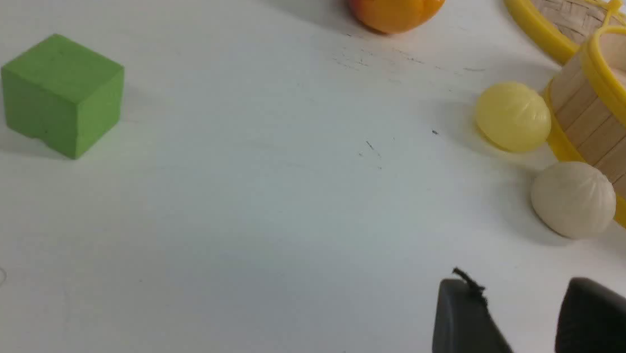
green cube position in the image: (62, 94)
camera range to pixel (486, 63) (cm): 45.8
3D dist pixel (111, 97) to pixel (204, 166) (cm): 5.3
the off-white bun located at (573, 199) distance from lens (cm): 30.9
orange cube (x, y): Not found.
